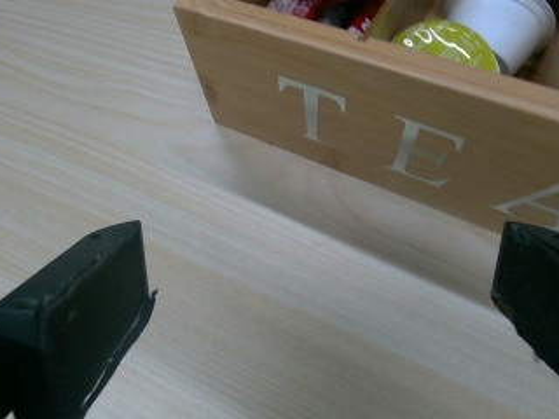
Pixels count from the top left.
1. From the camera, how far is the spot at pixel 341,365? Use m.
0.158
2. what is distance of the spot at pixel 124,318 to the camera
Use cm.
7.8
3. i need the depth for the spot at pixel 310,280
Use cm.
17.5
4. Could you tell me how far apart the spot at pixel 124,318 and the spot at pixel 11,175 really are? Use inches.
7.5
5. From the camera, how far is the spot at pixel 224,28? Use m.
0.152
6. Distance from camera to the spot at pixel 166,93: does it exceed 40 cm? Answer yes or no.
No.
